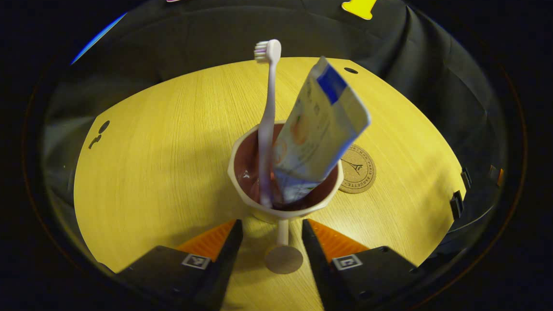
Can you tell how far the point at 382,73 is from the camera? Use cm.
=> 56.2 centimeters.
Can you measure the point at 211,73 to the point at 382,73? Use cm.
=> 80.8 centimeters.
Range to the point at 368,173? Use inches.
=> 8.3 inches.
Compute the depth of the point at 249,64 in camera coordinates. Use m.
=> 0.384 meters.
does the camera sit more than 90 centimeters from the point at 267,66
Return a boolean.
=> False
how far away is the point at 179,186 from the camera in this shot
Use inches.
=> 7.1 inches.
